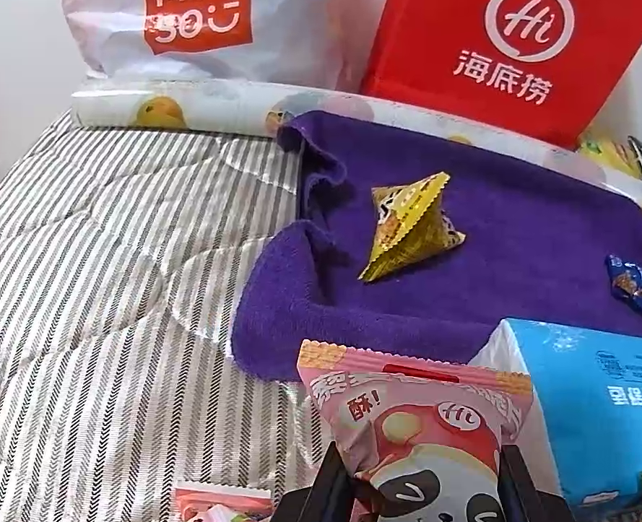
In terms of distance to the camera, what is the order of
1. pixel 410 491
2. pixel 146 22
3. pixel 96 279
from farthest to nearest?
1. pixel 146 22
2. pixel 96 279
3. pixel 410 491

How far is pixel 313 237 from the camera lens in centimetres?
22.9

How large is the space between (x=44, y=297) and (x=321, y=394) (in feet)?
0.602

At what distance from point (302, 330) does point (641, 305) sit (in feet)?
0.883

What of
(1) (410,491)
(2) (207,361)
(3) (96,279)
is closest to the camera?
(1) (410,491)

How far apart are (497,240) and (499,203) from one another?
54 millimetres

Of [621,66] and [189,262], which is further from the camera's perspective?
[621,66]

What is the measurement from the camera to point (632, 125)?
0.503 meters

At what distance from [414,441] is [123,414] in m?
0.139

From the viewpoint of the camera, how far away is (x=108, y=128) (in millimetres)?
343

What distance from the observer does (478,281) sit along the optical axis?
27.0 cm

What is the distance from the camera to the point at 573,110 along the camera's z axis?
0.379 metres

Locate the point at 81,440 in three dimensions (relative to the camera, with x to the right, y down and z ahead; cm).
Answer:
(-10.8, 6.9, 16.0)

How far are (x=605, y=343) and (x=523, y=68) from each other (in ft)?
0.976

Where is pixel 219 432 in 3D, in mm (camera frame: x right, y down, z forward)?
(-46, 70, 177)

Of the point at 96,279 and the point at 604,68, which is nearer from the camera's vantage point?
the point at 96,279

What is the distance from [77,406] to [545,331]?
210 mm

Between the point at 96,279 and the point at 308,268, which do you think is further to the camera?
the point at 96,279

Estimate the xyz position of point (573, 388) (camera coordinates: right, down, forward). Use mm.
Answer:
(98, 48, 148)

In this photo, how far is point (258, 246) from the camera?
10.52 inches

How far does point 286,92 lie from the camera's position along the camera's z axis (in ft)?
1.101

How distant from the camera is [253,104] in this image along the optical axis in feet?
1.092

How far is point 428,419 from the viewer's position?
96 mm
